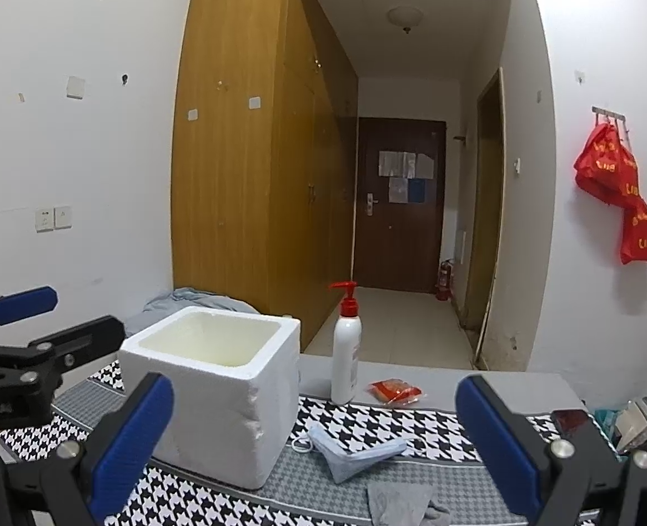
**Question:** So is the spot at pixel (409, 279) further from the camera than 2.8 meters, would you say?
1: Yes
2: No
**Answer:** 1

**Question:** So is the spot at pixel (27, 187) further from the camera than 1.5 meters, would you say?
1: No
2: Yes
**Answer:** 1

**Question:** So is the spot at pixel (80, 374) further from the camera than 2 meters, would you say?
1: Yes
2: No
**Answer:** 2

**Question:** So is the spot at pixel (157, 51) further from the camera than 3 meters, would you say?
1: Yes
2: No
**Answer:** 2

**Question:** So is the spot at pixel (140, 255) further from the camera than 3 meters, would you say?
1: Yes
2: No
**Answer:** 2

